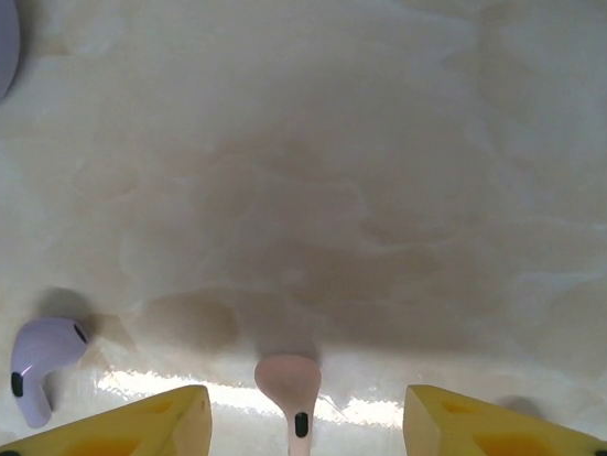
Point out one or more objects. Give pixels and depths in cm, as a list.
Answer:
- pale pink earbud (292, 398): 10.3 cm
- purple earbud (43, 358): 10.3 cm

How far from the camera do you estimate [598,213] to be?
0.104 meters

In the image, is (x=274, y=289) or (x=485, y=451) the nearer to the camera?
(x=485, y=451)

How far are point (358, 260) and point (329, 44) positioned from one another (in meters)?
0.051

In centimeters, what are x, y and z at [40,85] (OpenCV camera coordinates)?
(-6.3, -3.4, 10.4)

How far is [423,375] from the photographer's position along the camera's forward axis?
0.368 ft

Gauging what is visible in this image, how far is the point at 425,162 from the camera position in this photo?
0.104 meters

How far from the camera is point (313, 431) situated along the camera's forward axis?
4.56 inches

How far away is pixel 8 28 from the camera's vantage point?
0.303 ft

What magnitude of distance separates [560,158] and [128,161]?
4.08 inches

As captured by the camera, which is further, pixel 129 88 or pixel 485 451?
pixel 129 88

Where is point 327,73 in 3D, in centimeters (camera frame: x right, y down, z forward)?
(0.6, -3.6, 10.1)

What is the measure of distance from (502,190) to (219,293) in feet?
0.244

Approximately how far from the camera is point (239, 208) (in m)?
0.107

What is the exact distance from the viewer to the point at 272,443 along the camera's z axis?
0.117 meters

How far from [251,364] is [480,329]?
0.060 m

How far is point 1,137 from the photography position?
106 mm

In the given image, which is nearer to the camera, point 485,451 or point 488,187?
point 485,451
